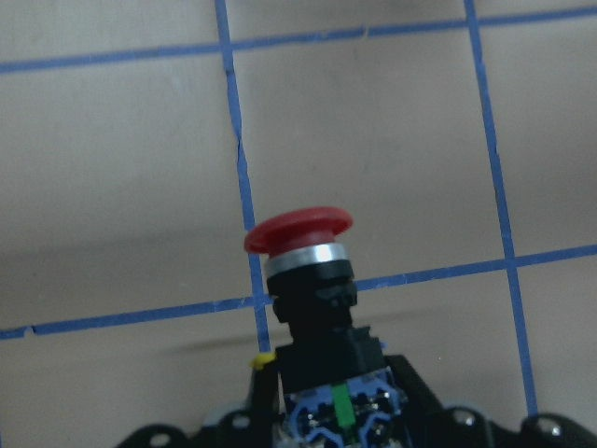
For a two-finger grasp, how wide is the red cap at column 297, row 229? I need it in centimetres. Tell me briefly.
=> It's about 1.3cm across.
